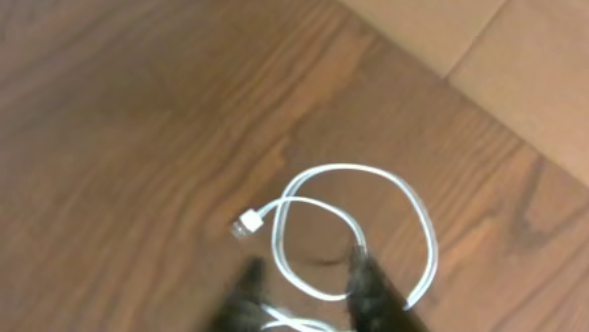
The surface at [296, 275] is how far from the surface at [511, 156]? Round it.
24 centimetres
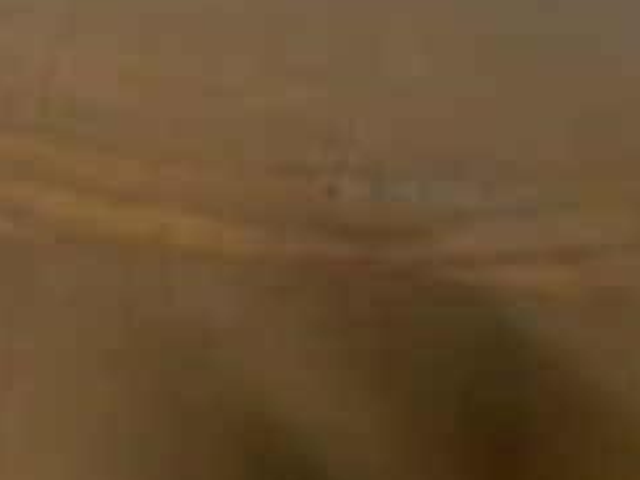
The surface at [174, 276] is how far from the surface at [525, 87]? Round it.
20 centimetres
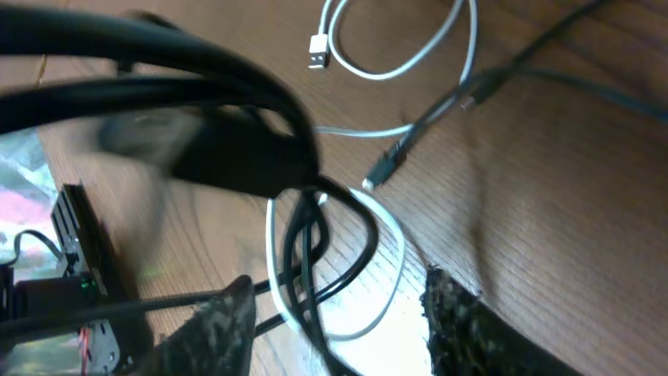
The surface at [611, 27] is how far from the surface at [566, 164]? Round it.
7 centimetres
